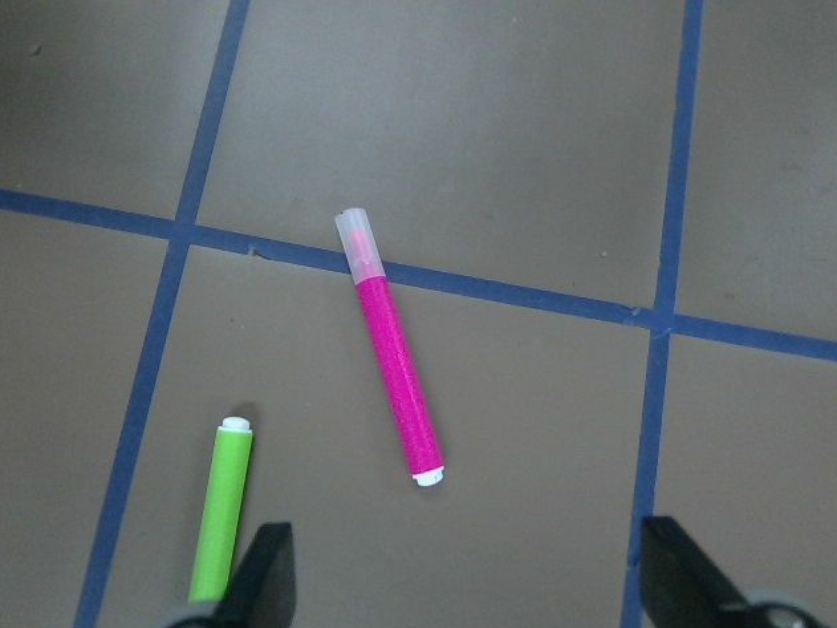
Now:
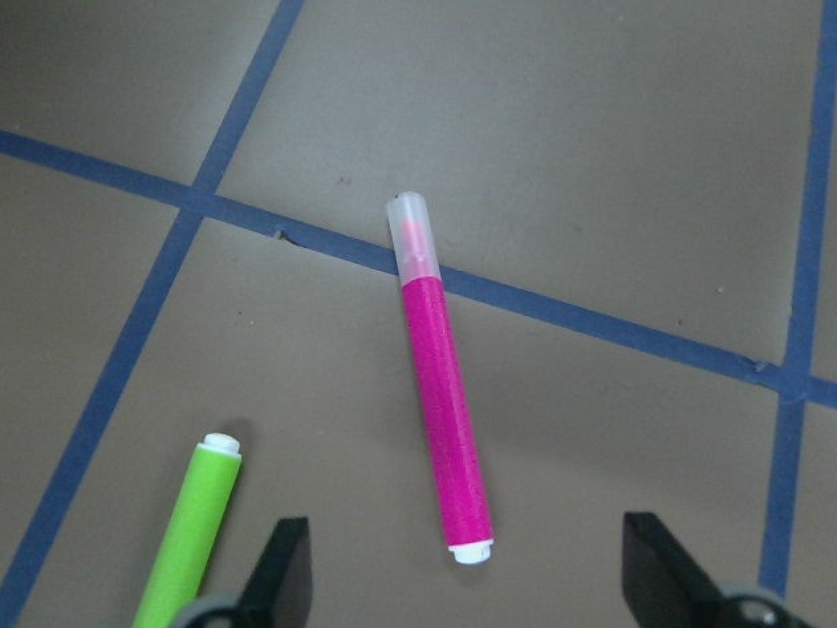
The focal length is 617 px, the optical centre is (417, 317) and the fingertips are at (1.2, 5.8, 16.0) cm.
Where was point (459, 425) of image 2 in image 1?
[411, 388]
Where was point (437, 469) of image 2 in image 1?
[398, 421]
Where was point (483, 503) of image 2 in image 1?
[434, 443]
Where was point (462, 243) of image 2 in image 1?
[399, 241]
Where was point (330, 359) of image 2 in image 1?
[308, 348]
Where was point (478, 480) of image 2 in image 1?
[429, 426]
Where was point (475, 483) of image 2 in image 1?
[427, 430]
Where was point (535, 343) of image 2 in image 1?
[463, 314]
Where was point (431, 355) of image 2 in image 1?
[384, 338]
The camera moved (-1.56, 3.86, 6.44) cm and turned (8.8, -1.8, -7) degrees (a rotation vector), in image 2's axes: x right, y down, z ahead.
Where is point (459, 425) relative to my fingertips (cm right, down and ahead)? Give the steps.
Match in image 1: (411, 388)
Lens distortion: small
With the camera's turn undone = (411, 388) rotated by (-8.8, 1.8, 7) degrees = (416, 486)
Disparity in y = 486 − 425 = 61 px
Pixels from centre = 486 − 317 = 169 px
Depth = (focal length × move down − pixels from centre × move ahead) ÷ disparity = (617 × 3.86 − 169 × 6.44) ÷ 61 = (2381.62 − 1088.36) ÷ 61 = 1293.26 ÷ 61 = 21.2 cm
Right of the camera = (x − centre x) × depth ÷ focal length = (459 − 417) × 21.2 ÷ 617 = 1.4 cm
Down from the camera = (y − centre y) × depth ÷ focal length = (425 − 317) × 21.2 ÷ 617 = 3.7 cm
From the fingertips = (right, down, depth) − fingertips = (1.4, 3.7, 21.2) − (1.2, 5.8, 16.0) = (0.2, -2.1, 5.2) cm
Between the fingers? no
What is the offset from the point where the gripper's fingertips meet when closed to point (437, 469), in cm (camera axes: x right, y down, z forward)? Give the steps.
Match in image 1: (398, 421)
Lens distortion: small
With the camera's turn undone = (398, 421) rotated by (-8.8, 1.8, 7) degrees = (398, 519)
Disparity in y = 519 − 469 = 50 px
Pixels from centre = 519 − 317 = 202 px
Depth = (focal length × move down − pixels from centre × move ahead) ÷ disparity = (617 × 3.86 − 202 × 6.44) ÷ 50 = (2381.62 − 1300.88) ÷ 50 = 1080.74 ÷ 50 = 21.6 cm
Right of the camera = (x − centre x) × depth ÷ focal length = (437 − 417) × 21.6 ÷ 617 = 0.7 cm
Down from the camera = (y − centre y) × depth ÷ focal length = (469 − 317) × 21.6 ÷ 617 = 5.3 cm
From the fingertips = (right, down, depth) − fingertips = (0.7, 5.3, 21.6) − (1.2, 5.8, 16.0) = (-0.5, -0.5, 5.6) cm
Between the fingers? no
